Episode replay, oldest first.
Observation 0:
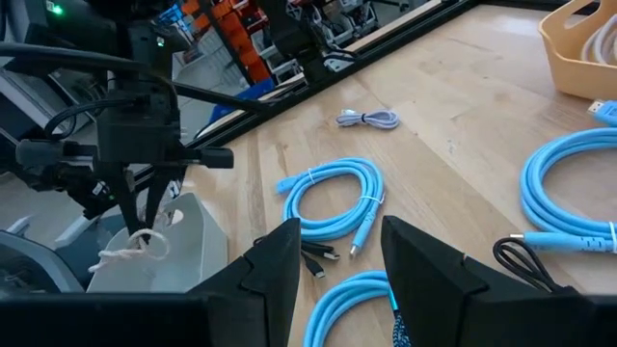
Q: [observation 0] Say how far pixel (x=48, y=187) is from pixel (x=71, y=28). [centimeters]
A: 59.6 cm
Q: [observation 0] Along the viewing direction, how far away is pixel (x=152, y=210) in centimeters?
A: 31.5 cm
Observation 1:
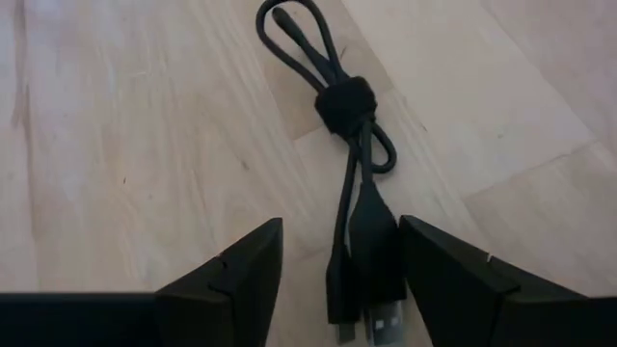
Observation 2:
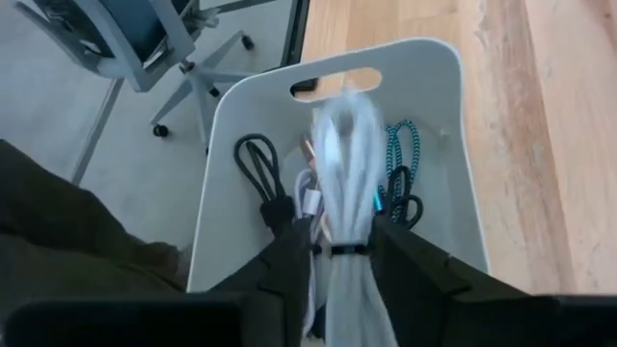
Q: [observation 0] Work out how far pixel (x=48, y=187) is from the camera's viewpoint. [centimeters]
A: 66.8 cm
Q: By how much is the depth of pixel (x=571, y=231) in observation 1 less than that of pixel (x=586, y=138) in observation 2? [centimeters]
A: 9.1 cm
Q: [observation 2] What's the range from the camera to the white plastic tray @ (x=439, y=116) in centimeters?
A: 18.0 cm
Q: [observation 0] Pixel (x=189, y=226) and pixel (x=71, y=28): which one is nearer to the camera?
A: pixel (x=71, y=28)
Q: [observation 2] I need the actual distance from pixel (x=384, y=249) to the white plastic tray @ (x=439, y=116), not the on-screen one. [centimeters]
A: 12.0 cm
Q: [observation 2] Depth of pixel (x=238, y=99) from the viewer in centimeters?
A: 18.4 cm
